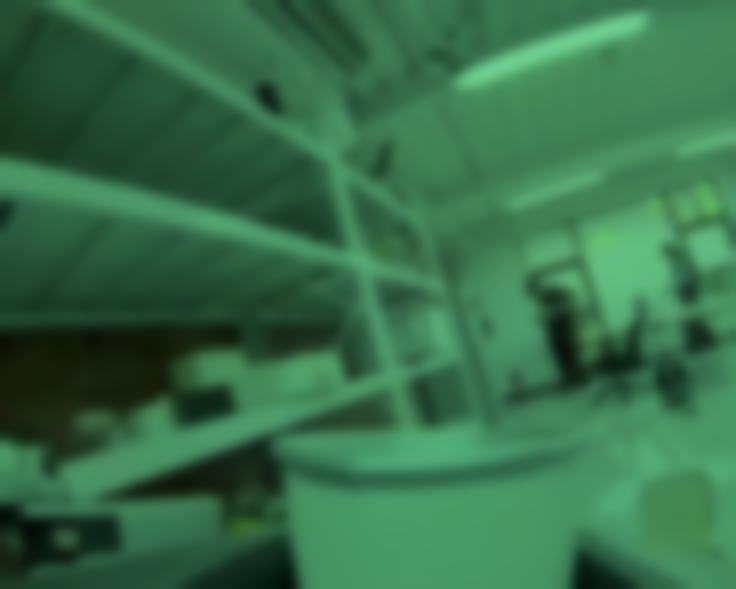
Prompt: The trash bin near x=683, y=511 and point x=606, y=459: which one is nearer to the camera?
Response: The trash bin near x=683, y=511.

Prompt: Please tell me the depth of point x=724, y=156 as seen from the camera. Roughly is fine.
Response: Approximately 3.9 m.

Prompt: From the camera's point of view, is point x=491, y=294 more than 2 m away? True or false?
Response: True.

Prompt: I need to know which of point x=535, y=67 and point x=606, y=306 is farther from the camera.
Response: Point x=606, y=306.

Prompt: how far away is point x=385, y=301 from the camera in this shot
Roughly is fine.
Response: Approximately 2.3 m.

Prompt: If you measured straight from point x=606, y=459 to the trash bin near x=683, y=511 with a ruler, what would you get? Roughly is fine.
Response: Approximately 1.7 m.

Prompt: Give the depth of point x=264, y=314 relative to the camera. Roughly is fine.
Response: Approximately 1.7 m.

